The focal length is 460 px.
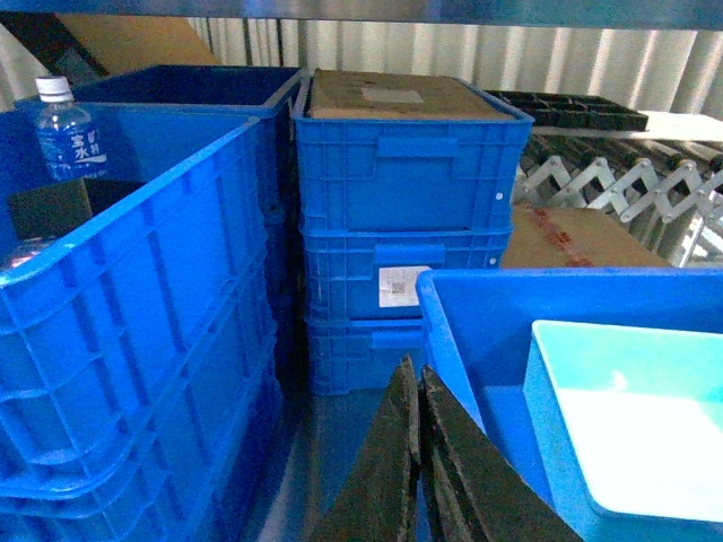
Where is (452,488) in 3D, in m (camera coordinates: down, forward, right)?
(0.033, 0.073, 0.013)

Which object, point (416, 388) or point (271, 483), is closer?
point (416, 388)

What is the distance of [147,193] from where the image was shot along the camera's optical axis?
33.9 cm

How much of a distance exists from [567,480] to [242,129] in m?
0.488

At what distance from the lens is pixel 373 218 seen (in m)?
0.652

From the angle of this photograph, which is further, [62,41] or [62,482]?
[62,41]

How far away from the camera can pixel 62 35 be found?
99.9 cm

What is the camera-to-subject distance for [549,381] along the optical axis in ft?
1.545

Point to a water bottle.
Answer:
[62, 129]

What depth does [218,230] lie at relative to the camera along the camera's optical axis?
48.0 centimetres

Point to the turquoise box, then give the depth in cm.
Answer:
(634, 417), 55.4 cm

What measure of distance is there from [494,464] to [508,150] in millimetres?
619

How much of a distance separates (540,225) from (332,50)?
3.250ft

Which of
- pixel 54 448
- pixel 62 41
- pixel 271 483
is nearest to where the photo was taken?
pixel 54 448

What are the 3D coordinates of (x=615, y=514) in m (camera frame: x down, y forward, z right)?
(0.181, 0.353, 0.187)

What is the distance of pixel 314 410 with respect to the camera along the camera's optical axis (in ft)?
2.571

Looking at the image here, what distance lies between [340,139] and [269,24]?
1.097 m

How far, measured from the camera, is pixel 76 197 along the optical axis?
0.466m

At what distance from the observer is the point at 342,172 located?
613mm
